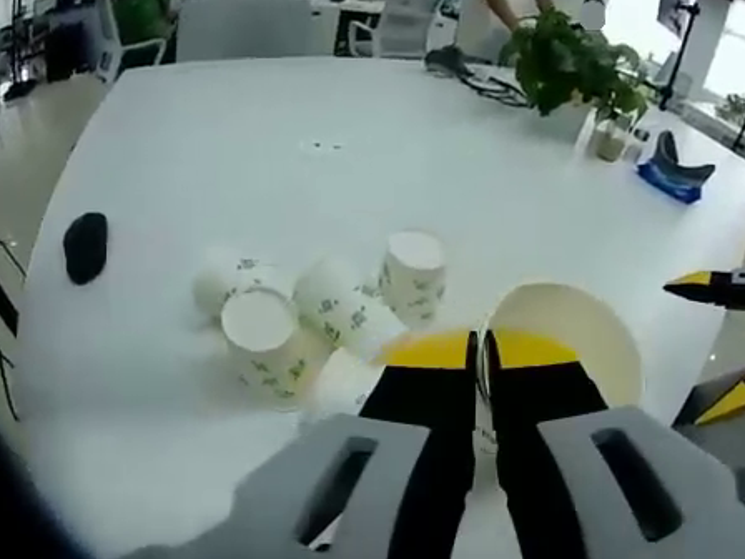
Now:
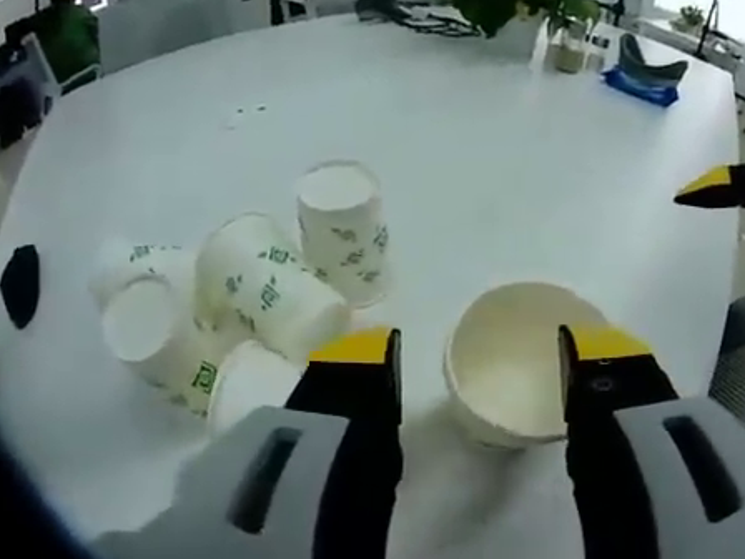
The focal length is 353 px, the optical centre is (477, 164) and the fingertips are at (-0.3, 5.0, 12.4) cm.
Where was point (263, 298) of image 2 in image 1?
[353, 320]
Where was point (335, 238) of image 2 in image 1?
[412, 287]
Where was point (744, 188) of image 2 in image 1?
[719, 291]
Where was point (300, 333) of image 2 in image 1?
[374, 348]
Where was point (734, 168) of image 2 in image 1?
[715, 274]
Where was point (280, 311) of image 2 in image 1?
[363, 331]
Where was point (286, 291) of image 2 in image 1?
[370, 318]
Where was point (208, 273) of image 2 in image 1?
[308, 293]
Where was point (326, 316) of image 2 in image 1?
[396, 340]
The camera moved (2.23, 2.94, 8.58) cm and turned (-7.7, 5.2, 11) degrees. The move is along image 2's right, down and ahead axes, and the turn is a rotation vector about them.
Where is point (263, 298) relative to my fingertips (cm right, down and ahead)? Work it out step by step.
In image 1: (353, 320)
Lens distortion: too large to triangulate
Depth by eye ≈ 15.5 cm
Right of the camera ≈ -11.5 cm
Down from the camera ≈ 7.3 cm
From the fingertips = (right, down, depth) − fingertips = (-11.5, 7.3, 15.5) − (-0.3, 5.0, 12.4) = (-11.2, 2.3, 3.1) cm
If I closed now, would that point be between the fingertips? no
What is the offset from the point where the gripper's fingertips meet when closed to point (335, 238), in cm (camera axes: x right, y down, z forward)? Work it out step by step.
In image 1: (412, 287)
Lens distortion: too large to triangulate
Depth by eye ≈ 19.1 cm
Right of the camera ≈ -8.3 cm
Down from the camera ≈ 4.4 cm
From the fingertips = (right, down, depth) − fingertips = (-8.3, 4.4, 19.1) − (-0.3, 5.0, 12.4) = (-8.0, -0.6, 6.7) cm
If I closed now, would that point be between the fingertips? no
